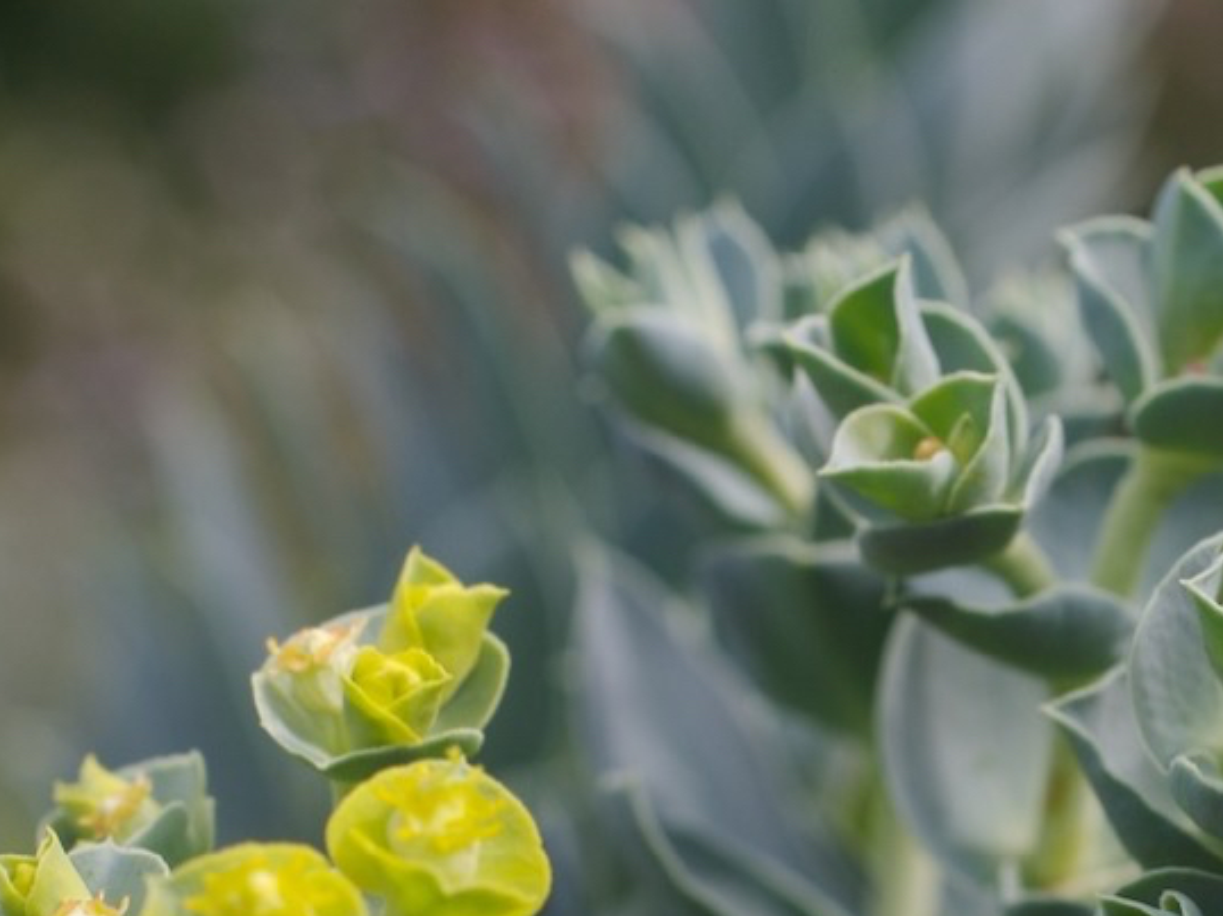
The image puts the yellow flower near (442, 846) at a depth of 196mm.
